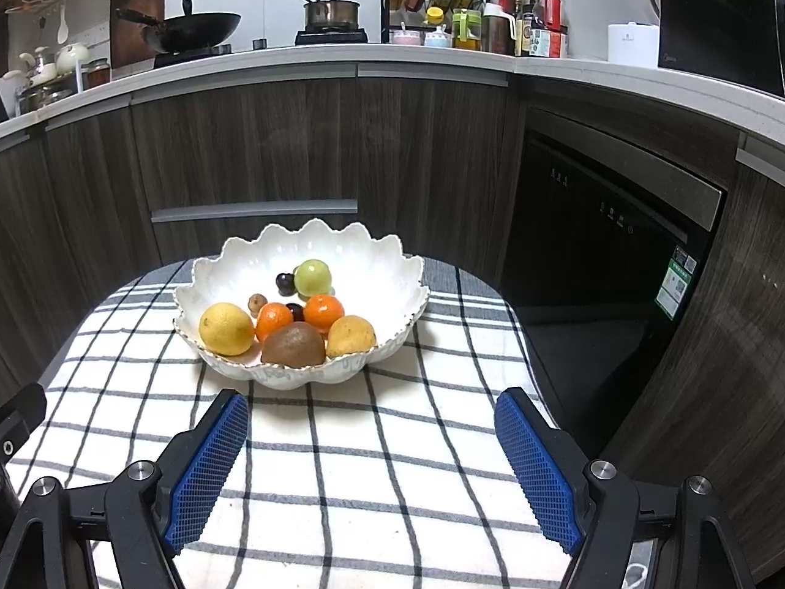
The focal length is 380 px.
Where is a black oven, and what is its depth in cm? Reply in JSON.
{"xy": [604, 230], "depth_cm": 51.9}
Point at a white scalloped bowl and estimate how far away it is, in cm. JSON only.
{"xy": [365, 261], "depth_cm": 50.0}
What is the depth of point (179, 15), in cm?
103.5
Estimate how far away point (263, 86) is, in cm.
76.1
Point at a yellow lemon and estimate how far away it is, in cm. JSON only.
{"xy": [226, 328], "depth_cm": 35.2}
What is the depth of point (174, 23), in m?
0.757
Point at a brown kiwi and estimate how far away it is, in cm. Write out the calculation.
Pixel: (293, 345)
Edges: (262, 345), (325, 345)
Span in the image = 325 - 262 = 63 px
True span ≈ 6.1 cm
Depth = focal length × true span / span in the image = 380 × 6.1 / 63 = 36.8 cm
